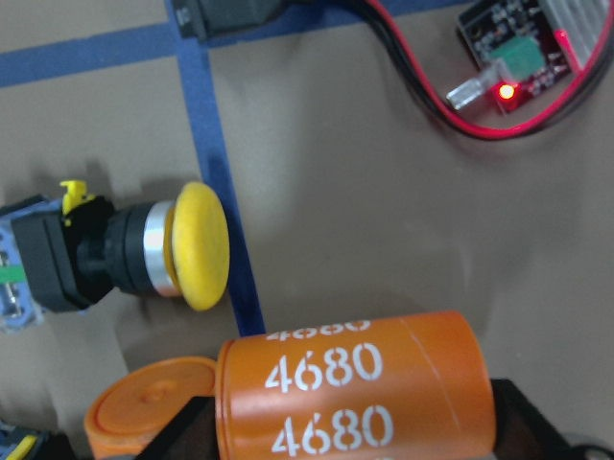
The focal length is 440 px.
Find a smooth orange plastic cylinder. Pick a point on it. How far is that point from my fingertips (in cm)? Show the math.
Where the fingertips would meet: at (344, 391), depth ≈ 16.0 cm
Smooth orange plastic cylinder: at (395, 388), depth ≈ 11.7 cm
Forward = object depth - fingertip depth = 11.7 - 16.0 = -4.3 cm
Right of the fingertips ≈ 1.0 cm
Down from the fingertips ≈ -1.6 cm
Distance = sqrt(forward^2 + right^2 + down^2) = sqrt((-4.3)^2 + 1.0^2 + (-1.6)^2) = 4.7 cm
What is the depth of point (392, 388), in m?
0.12
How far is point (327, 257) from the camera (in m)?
0.16
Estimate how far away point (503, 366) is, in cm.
17.5
